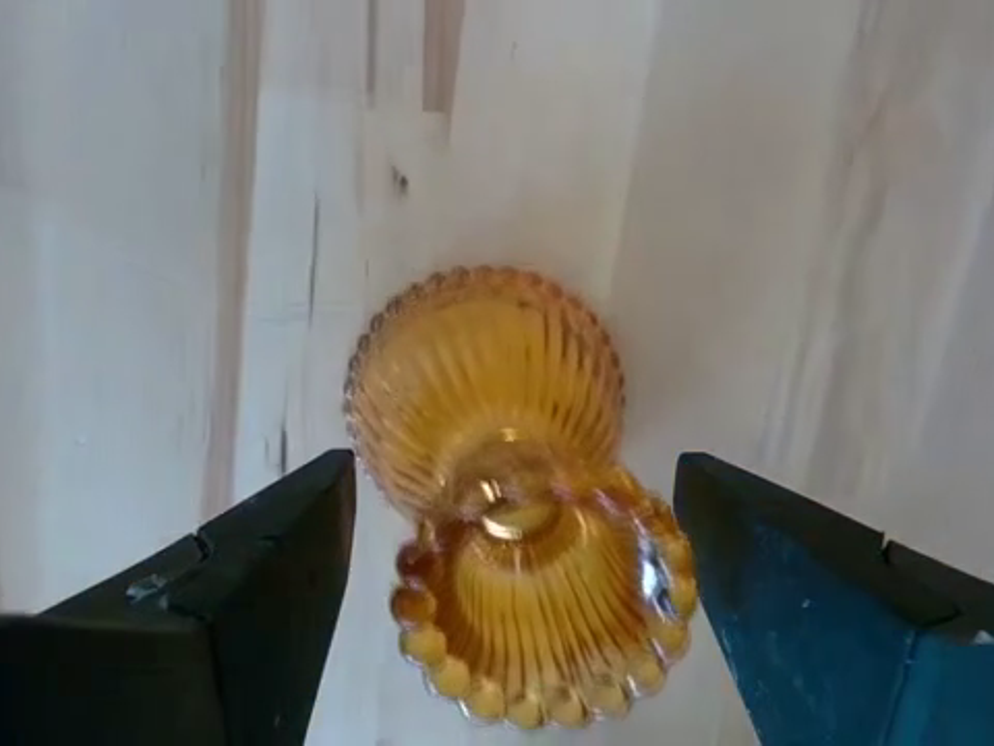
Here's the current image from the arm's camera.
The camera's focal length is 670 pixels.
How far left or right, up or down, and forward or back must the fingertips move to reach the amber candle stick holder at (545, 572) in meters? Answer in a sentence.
To land the fingertips on the amber candle stick holder at (545, 572), translate the gripper 0.002m right, 0.004m down and 0.016m back.
